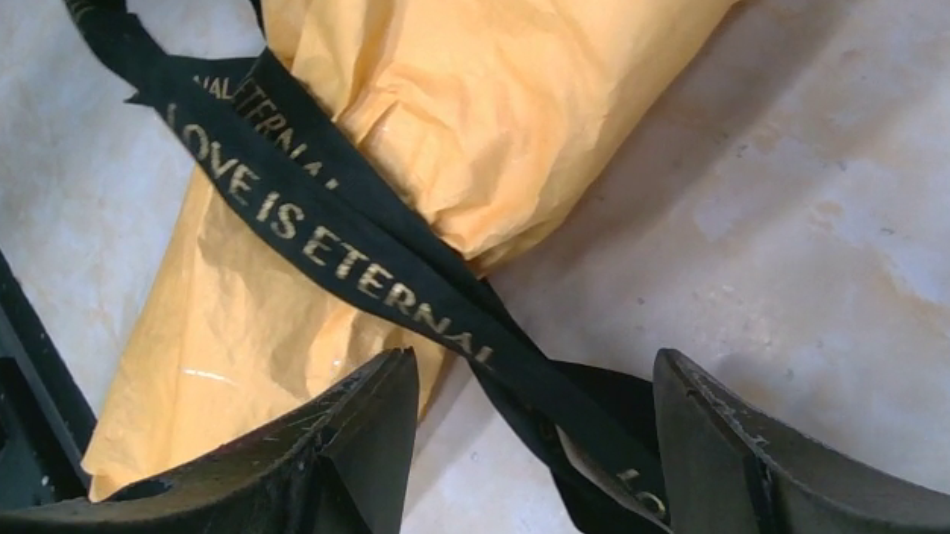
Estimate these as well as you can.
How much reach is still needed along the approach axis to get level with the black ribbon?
0.047 m

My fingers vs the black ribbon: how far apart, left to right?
left: 0.061 m

